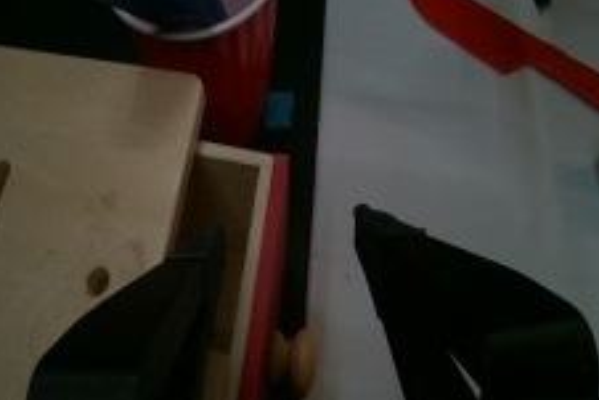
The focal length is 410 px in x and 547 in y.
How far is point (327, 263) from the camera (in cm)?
23.0
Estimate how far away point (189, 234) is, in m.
0.207
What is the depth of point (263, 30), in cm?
19.7
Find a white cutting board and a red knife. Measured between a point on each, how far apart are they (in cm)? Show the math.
White cutting board: pixel (414, 128), depth ≈ 26.0 cm
Red knife: pixel (481, 30), depth ≈ 28.5 cm
Difference across the image ≈ 7.7 cm
Depth difference = 28.5 − 26.0 = 2.5 cm
Straight-line distance = √(difference across the image² + depth difference²) = √(7.7² + 2.5²) = 8.1 cm
